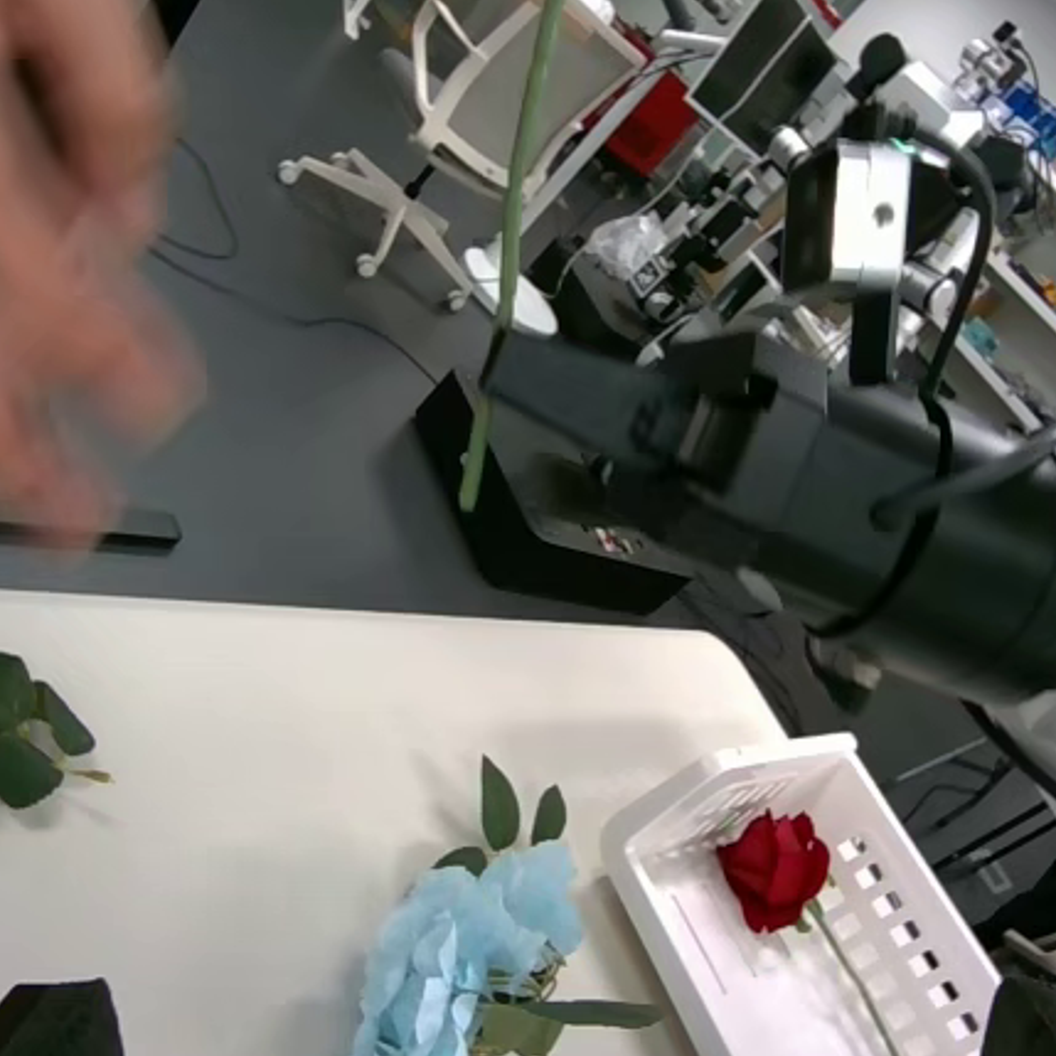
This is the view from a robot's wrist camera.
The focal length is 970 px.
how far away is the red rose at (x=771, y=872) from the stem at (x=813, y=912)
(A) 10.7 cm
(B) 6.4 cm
(A) 10.7 cm

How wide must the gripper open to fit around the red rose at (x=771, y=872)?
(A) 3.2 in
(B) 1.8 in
(A) 3.2 in

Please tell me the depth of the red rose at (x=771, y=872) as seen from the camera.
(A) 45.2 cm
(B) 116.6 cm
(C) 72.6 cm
(C) 72.6 cm

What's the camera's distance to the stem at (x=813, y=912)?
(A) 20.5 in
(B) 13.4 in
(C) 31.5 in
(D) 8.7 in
(C) 31.5 in

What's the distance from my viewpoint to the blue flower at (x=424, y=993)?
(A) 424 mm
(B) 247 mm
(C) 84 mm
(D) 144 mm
(A) 424 mm

